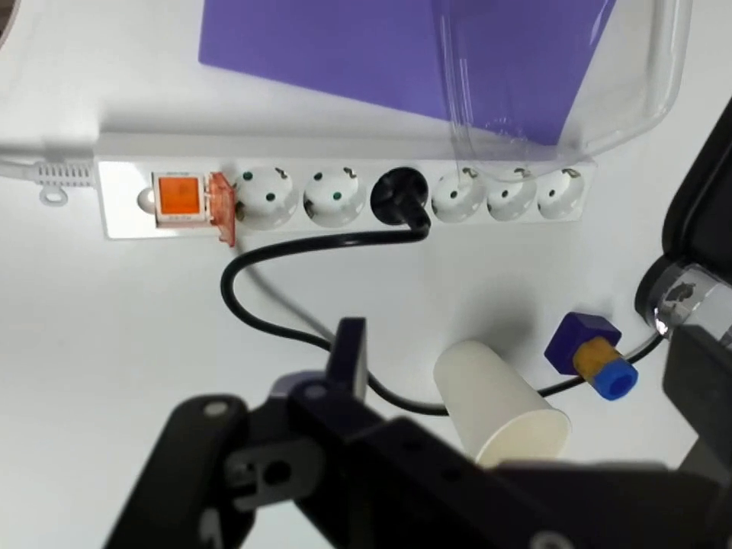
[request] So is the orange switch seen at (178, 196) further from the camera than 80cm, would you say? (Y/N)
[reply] N
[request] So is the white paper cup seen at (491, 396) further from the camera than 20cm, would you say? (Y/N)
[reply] Y
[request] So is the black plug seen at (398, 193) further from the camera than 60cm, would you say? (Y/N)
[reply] N
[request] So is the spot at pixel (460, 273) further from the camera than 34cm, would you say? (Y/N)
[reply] Y
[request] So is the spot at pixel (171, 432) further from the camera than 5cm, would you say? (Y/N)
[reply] Y
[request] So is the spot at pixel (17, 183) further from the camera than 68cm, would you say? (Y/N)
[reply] N
